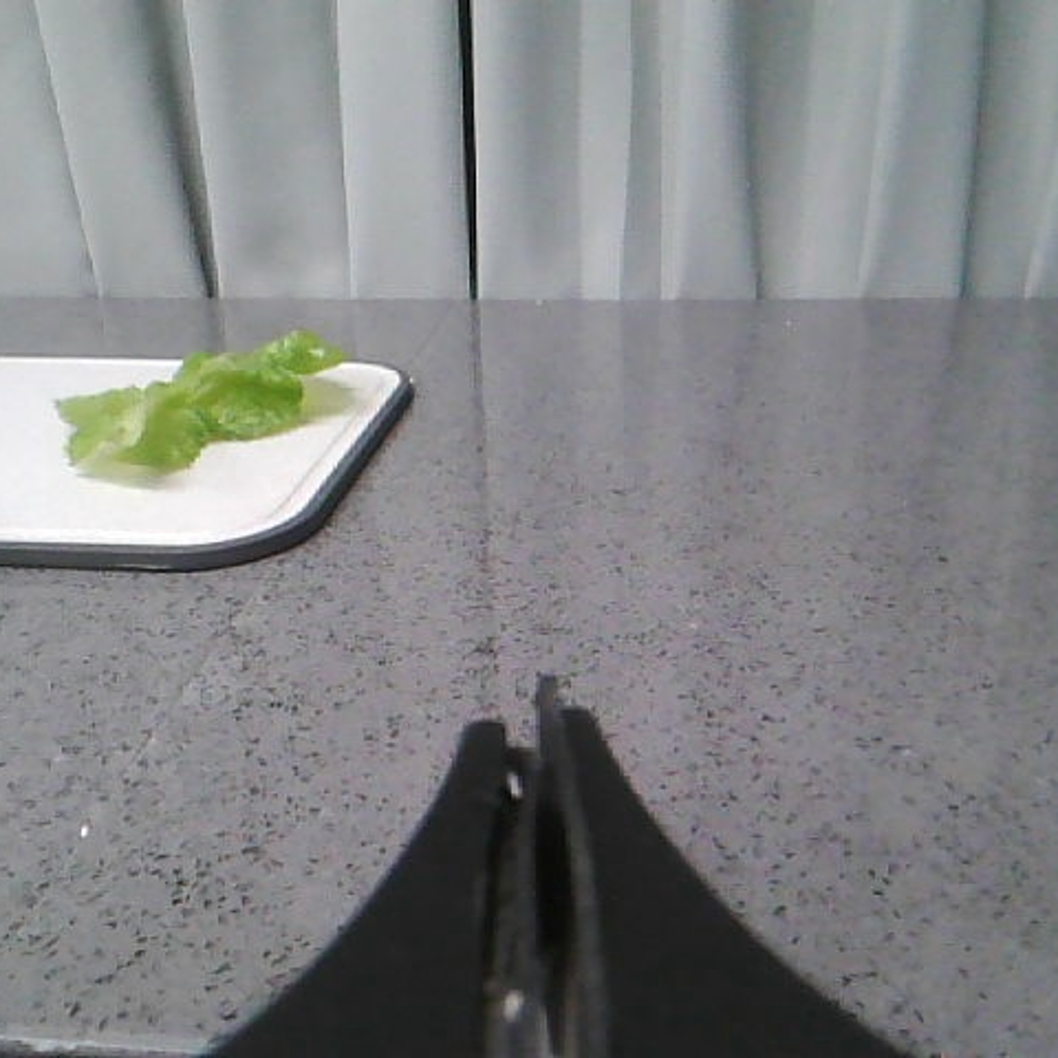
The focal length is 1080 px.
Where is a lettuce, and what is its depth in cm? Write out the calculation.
Location: (157, 428)
Edge pixels: (67, 452), (344, 358)
Apparent size = √((344 − 67)² + (452 − 358)²) = 293 px
Physical size ≈ 13.7 cm
Distance from the camera = focal length × physical size / apparent size = 1080 × 13.7 / 293 = 50.5 cm
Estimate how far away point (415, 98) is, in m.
0.733
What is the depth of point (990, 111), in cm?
70.2
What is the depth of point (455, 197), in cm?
76.0
